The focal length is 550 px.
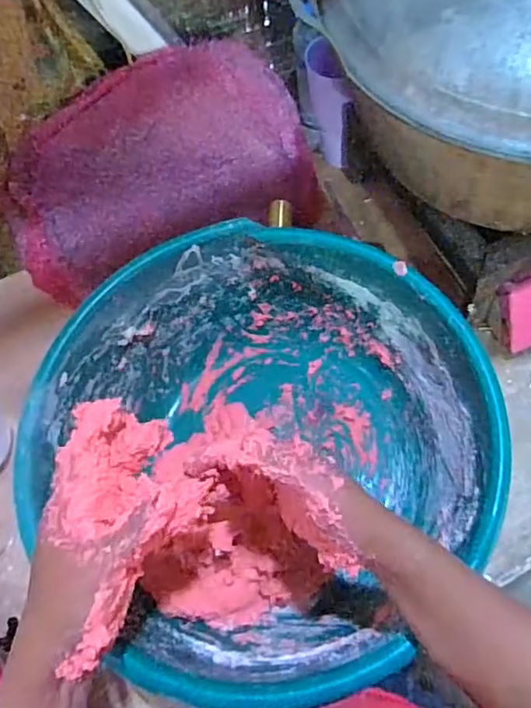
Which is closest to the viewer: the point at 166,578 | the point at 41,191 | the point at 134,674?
the point at 134,674

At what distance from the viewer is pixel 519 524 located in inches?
23.83

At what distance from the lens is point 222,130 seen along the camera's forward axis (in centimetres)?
82.4

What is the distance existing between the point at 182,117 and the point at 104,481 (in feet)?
1.966

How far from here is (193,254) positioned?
61.6 centimetres

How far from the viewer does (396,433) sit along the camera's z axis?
662 millimetres

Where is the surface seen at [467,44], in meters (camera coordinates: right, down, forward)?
(0.164, -0.251, 0.414)

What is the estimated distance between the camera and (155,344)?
26.71 inches

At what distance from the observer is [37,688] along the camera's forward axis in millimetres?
348

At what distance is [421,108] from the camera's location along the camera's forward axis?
44.9 cm

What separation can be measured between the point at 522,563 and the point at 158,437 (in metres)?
0.436

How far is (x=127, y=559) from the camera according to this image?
1.193 ft

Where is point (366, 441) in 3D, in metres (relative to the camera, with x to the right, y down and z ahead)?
(0.126, 0.103, 0.665)

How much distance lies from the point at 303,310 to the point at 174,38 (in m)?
0.485

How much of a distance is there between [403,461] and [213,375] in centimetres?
25.9

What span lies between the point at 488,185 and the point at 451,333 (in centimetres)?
14.5

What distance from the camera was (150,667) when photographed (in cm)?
44.0

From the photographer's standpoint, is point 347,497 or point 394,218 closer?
point 347,497

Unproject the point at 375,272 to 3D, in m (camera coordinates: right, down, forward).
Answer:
(0.122, -0.089, 0.581)

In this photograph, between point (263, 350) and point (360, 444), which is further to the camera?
point (263, 350)

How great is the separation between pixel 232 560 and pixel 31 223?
560mm

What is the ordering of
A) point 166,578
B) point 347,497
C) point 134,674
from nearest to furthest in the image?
point 347,497 → point 134,674 → point 166,578

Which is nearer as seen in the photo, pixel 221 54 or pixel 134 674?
pixel 134 674
